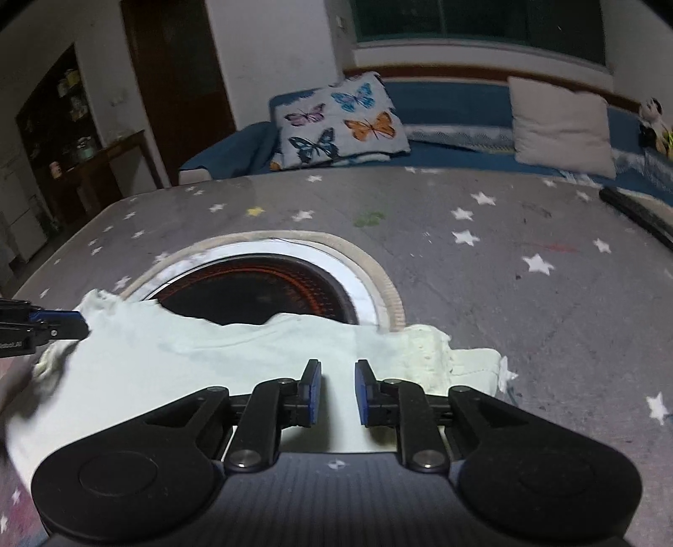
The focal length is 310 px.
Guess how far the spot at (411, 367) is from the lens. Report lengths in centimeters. roughly 14.4cm
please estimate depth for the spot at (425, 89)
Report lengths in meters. roughly 1.335m
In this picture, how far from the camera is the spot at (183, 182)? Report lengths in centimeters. roughly 128.0cm
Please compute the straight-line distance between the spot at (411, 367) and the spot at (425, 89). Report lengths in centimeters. roughly 166.2cm
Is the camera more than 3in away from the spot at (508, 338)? yes
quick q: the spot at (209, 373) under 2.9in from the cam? no
